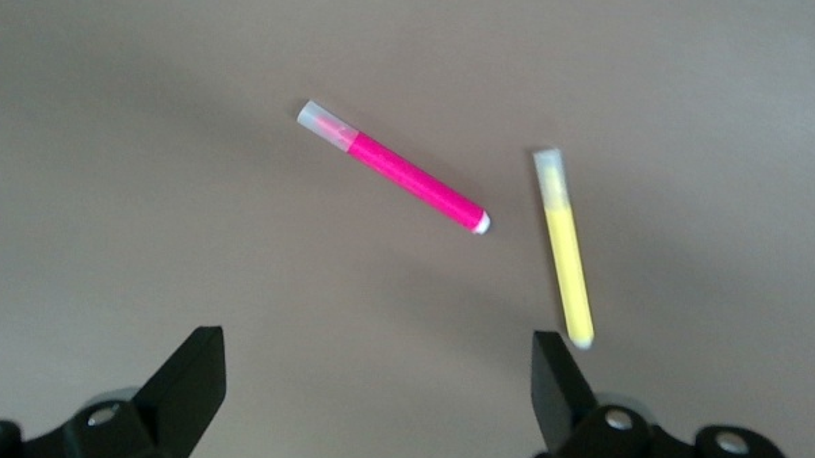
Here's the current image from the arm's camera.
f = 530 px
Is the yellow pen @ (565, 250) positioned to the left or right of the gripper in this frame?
Right

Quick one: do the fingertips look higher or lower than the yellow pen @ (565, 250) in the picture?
Lower

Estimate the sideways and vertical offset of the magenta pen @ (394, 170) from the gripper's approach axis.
Left 0.2 cm; up 3.1 cm

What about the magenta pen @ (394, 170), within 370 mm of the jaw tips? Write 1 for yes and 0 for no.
1

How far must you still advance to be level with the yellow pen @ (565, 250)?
15.6 cm

